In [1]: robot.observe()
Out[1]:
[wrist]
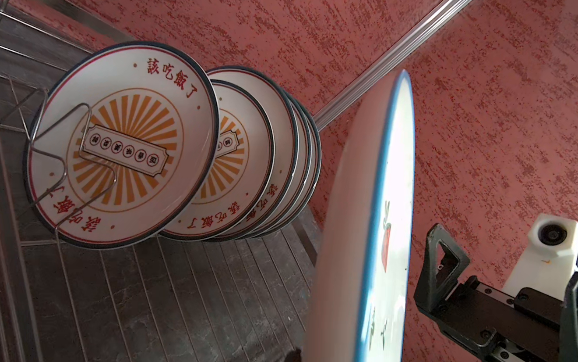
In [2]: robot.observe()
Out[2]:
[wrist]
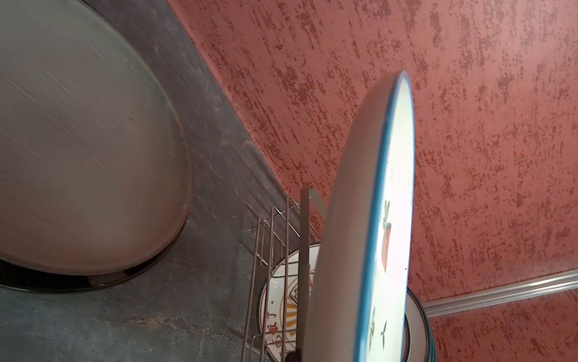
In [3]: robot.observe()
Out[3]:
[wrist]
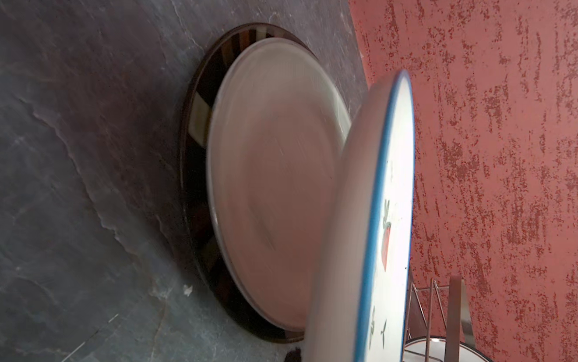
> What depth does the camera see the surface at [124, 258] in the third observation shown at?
Approximately 15.2 cm.
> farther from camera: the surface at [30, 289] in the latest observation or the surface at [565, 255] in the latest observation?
The surface at [565, 255] in the latest observation.
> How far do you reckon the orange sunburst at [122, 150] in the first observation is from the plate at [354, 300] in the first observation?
Approximately 28.2 cm.
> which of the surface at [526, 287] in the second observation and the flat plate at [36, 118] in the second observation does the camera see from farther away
The surface at [526, 287] in the second observation.
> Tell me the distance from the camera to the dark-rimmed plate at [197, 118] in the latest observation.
Approximately 16.2 cm.
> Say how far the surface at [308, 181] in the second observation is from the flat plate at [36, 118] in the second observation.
Approximately 47.4 cm.
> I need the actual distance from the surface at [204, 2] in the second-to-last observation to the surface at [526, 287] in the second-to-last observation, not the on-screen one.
Approximately 102.3 cm.
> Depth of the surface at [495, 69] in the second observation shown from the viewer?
Approximately 45.8 cm.
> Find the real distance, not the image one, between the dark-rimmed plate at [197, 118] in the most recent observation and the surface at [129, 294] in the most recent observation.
Approximately 8.8 cm.
